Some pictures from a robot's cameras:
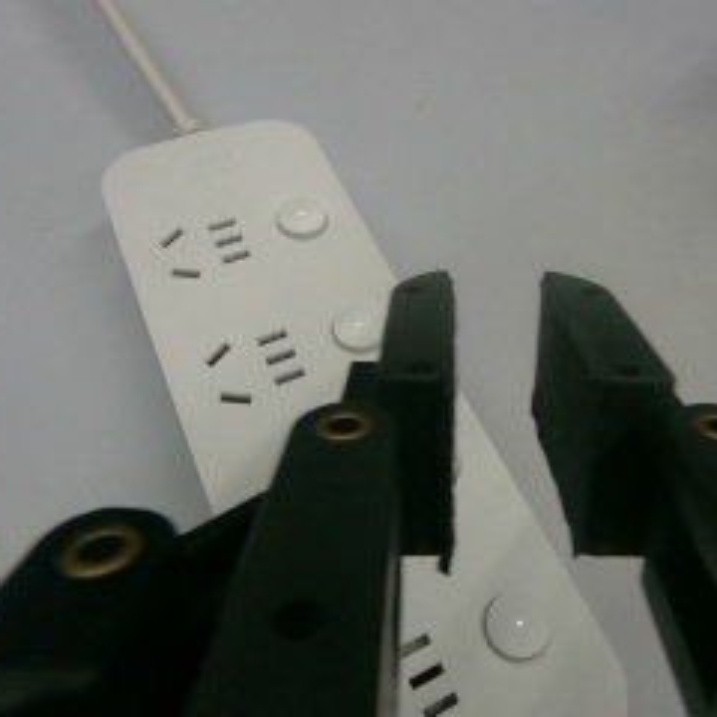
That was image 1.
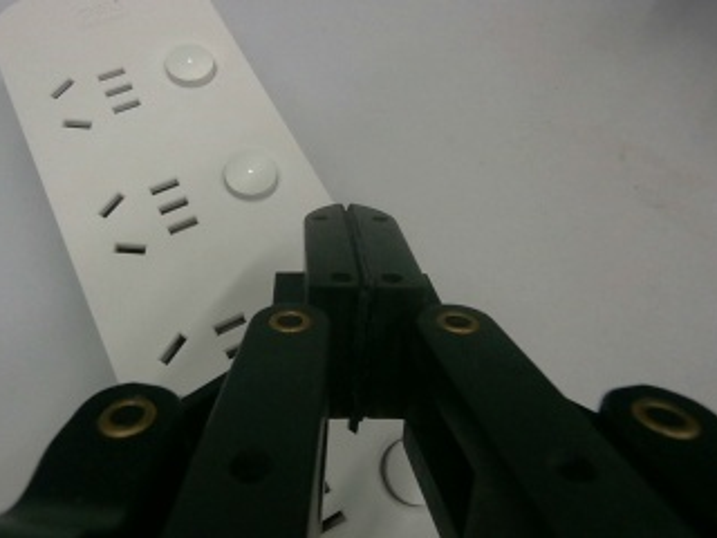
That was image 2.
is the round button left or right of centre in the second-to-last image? right
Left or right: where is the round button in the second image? left
